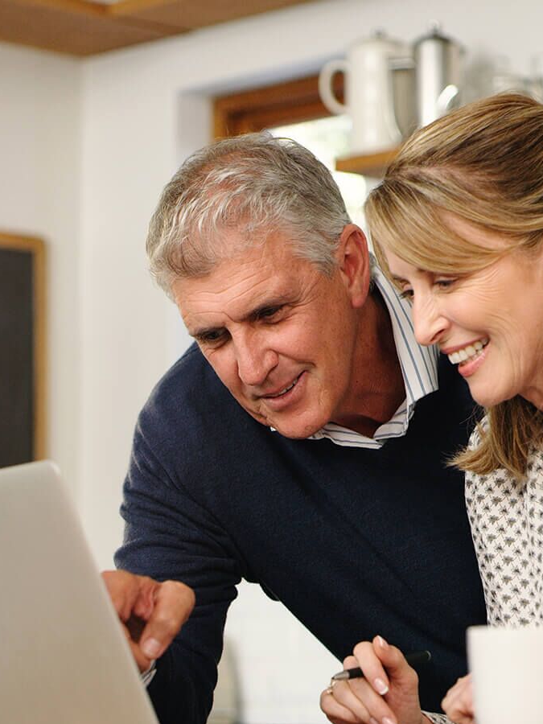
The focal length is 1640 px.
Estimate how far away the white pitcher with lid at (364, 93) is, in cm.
383.0
